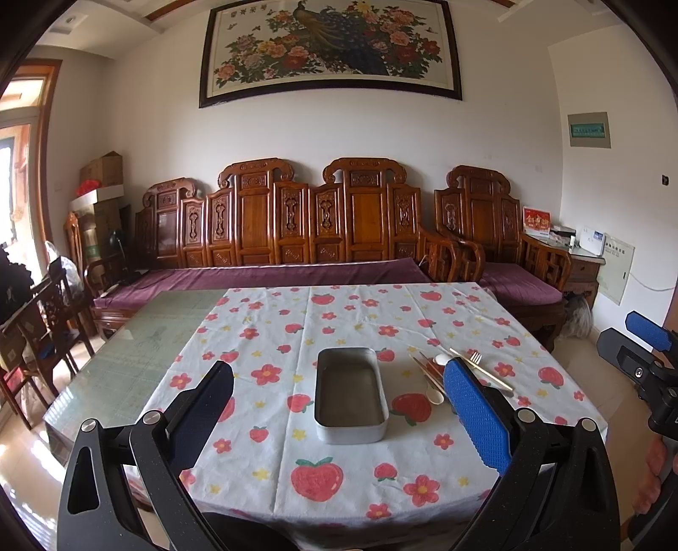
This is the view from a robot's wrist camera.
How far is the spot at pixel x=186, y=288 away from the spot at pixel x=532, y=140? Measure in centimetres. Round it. about 260 centimetres
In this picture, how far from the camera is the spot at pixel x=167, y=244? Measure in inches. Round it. about 62 inches
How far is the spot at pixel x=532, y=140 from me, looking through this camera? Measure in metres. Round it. about 1.35 metres
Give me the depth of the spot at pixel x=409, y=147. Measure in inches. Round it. about 58 inches
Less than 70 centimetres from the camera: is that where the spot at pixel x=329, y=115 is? no
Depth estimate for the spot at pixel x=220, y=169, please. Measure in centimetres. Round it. about 151 centimetres
